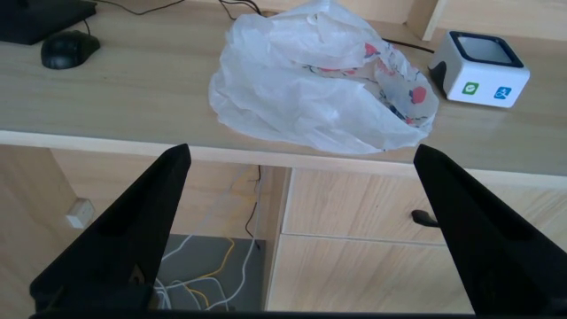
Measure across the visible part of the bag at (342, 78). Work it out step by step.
Actual size: about 27.1 cm
Endpoints: (222, 55), (435, 96)
Size in the image = sqrt((435 - 222)^2 + (96 - 55)^2) = 217 px
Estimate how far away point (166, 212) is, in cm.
10.6
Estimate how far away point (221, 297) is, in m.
1.123
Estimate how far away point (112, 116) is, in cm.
33.7
